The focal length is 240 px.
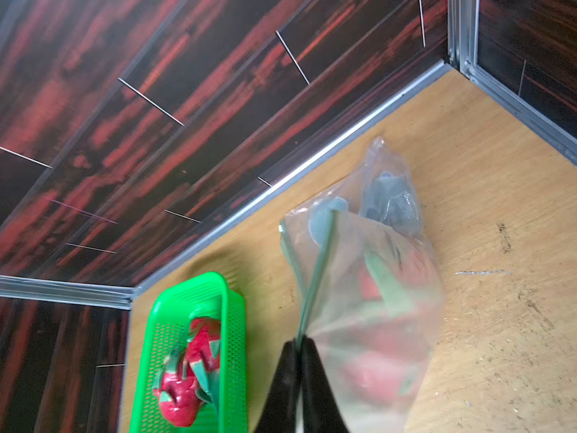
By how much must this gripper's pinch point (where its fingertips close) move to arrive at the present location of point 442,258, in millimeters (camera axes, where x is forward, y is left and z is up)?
(285, -242, -12)

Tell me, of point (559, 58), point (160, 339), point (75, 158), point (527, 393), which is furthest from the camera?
point (160, 339)

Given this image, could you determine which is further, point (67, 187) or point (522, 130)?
point (67, 187)

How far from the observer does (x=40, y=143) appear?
1.361 feet

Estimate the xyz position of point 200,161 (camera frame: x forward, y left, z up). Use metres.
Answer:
(0.541, 0.195, 0.114)

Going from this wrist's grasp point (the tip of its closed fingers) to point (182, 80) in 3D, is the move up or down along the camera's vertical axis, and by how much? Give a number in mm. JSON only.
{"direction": "up", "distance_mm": 260}

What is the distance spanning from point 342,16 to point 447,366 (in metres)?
0.52

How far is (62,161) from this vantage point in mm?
449

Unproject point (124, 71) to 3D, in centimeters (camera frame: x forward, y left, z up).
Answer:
(36.9, 24.8, 20.4)

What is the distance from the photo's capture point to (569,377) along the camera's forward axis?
0.891 feet

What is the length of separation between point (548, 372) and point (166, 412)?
0.61 meters

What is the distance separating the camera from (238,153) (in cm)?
55.6

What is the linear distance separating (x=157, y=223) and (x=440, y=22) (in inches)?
30.13

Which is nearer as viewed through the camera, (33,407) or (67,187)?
(67,187)

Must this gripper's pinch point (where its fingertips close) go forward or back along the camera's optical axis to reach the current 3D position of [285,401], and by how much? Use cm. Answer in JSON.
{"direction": "back", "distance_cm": 2.8}

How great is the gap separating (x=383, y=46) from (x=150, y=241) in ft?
2.42

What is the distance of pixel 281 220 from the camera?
585 mm

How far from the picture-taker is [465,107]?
43.8 centimetres

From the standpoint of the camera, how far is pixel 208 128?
48.1 centimetres

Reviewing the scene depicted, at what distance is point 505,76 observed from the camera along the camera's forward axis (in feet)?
1.44

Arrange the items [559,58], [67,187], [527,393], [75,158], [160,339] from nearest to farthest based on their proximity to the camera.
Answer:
1. [527,393]
2. [559,58]
3. [75,158]
4. [67,187]
5. [160,339]

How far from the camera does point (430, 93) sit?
0.49 m

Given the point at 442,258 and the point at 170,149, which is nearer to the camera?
the point at 442,258

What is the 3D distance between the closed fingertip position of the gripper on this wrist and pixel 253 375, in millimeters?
479

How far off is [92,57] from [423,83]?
1.962 ft

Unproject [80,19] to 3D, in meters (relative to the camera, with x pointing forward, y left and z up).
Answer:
(0.311, 0.266, 0.234)

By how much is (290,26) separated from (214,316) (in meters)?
0.59
